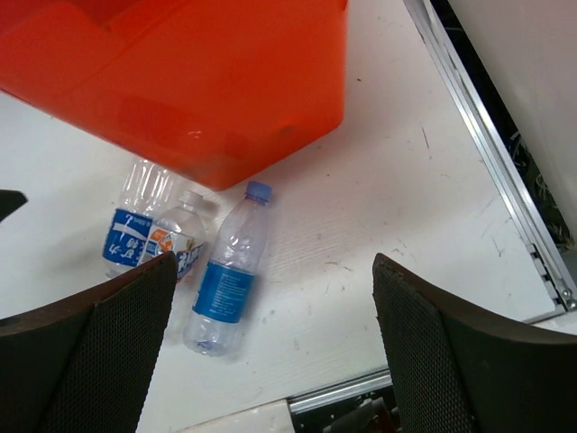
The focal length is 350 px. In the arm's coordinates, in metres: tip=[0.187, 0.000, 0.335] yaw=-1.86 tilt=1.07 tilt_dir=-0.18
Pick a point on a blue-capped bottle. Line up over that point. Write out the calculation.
Blue-capped bottle: pixel (241, 239)
Going straight down, the gripper lands at: (332, 275)
Offset right in the image ≈ -0.111 m
Offset up in the image ≈ 0.044 m
Image right, in the arm's axes = (cos(yaw), sin(yaw)) = (cos(-1.86), sin(-1.86)) = (-0.285, -0.958)
Image up, in the arm's axes = (-sin(yaw), cos(yaw)) = (0.958, -0.285)
Move = offset right · image right + offset up · image up = -0.111 · (-0.285, -0.958) + 0.044 · (0.958, -0.285) = (0.074, 0.094) m
New position = tip + move = (0.187, 0.000) + (0.074, 0.094) = (0.261, 0.094) m
Distance to move = √(0.074² + 0.094²) = 0.120 m
Lined up before moving (within 0.02 m)? 0.120 ≥ 0.02, so no
